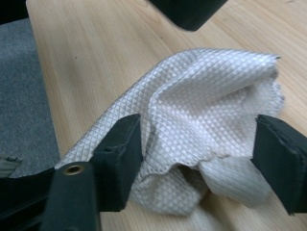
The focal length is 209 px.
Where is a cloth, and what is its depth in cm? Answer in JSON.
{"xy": [203, 96], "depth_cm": 10.5}
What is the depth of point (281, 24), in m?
0.237
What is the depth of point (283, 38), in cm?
22.2
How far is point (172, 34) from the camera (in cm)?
22.3
